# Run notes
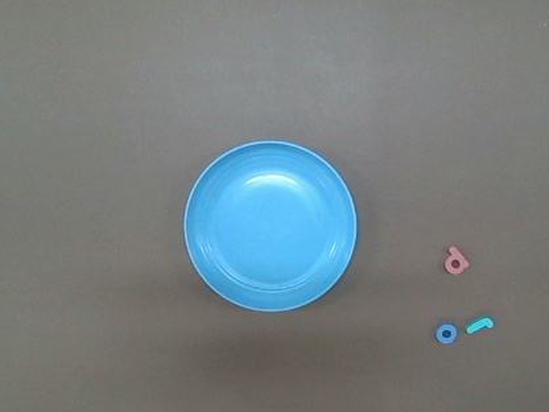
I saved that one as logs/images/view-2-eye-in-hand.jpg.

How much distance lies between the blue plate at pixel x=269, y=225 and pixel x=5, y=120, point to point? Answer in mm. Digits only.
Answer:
331
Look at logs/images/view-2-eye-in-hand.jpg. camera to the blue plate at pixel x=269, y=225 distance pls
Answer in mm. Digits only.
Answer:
610
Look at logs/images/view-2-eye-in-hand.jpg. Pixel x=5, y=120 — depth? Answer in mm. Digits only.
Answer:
618
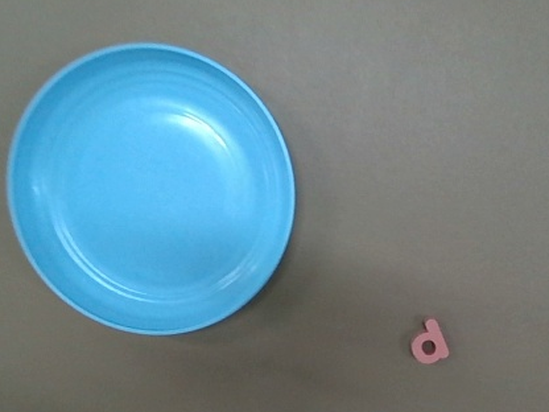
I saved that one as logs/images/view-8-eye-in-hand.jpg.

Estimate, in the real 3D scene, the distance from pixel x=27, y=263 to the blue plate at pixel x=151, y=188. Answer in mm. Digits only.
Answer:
116
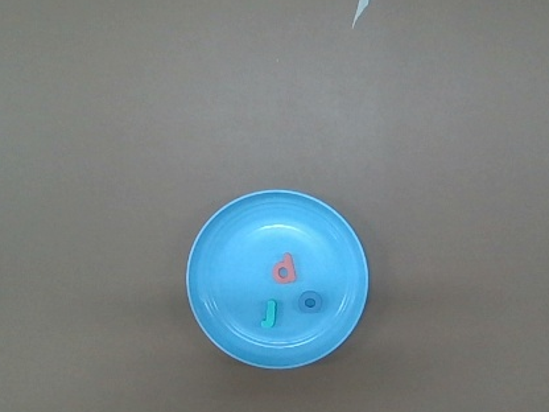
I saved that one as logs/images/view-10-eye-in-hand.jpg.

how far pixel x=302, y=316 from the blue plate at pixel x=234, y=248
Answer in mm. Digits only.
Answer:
108
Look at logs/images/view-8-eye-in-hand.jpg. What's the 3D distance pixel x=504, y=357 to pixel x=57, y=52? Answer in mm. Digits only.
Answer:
396
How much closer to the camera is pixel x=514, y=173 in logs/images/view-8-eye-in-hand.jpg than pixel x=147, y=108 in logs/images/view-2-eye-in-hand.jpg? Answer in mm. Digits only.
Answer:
253
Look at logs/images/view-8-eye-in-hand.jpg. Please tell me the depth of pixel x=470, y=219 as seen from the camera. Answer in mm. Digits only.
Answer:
363
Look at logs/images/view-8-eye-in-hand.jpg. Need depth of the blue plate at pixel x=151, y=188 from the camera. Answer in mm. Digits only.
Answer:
376
